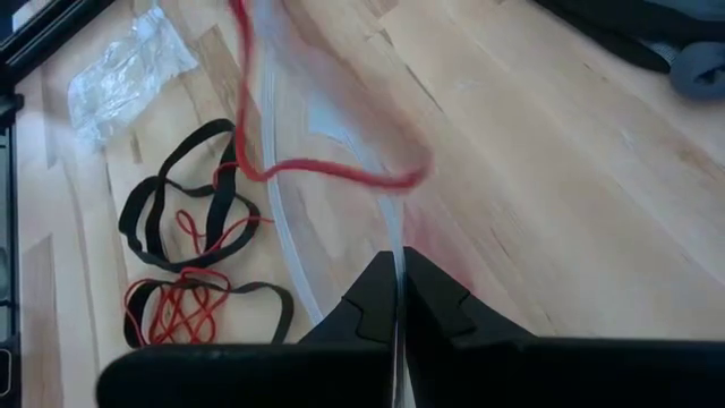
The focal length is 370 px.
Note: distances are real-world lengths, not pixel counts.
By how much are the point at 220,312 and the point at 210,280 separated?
0.028 metres

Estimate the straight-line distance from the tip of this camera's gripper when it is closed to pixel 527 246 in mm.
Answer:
141

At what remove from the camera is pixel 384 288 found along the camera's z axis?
0.077 m

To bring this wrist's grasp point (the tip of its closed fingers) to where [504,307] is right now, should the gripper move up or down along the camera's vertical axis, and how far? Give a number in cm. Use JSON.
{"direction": "down", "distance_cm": 4.1}

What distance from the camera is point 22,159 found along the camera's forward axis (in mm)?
462

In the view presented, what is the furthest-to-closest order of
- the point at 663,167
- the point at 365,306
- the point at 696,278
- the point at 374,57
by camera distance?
the point at 374,57 → the point at 663,167 → the point at 696,278 → the point at 365,306

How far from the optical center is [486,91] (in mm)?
260

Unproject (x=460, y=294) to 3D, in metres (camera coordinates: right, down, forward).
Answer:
(0.020, 0.018, 0.074)

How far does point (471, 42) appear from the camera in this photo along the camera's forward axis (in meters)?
0.277

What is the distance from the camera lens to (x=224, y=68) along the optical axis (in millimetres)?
373

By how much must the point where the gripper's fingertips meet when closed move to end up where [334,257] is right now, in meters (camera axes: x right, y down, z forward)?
(-0.028, 0.019, 0.151)

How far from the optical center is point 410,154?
0.265m

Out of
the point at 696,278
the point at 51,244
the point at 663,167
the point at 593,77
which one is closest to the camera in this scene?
the point at 696,278

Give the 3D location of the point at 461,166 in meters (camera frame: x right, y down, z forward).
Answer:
(0.069, -0.025, 0.249)

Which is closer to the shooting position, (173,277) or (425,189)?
(425,189)

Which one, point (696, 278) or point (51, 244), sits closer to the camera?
point (696, 278)

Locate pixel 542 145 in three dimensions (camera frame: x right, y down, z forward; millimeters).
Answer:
(116, -37, 234)

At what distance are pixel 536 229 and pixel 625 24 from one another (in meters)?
0.140

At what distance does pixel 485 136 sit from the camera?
249 mm

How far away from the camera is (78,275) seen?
1.159ft

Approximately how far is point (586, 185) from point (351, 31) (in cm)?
22.7

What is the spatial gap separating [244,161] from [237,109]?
59 millimetres

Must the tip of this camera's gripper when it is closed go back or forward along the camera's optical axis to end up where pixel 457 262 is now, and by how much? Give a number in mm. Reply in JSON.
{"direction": "forward", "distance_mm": 121}

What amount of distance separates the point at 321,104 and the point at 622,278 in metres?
0.241

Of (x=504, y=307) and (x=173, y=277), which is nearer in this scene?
(x=504, y=307)

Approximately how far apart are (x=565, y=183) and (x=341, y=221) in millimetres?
147

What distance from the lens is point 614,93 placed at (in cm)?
22.7
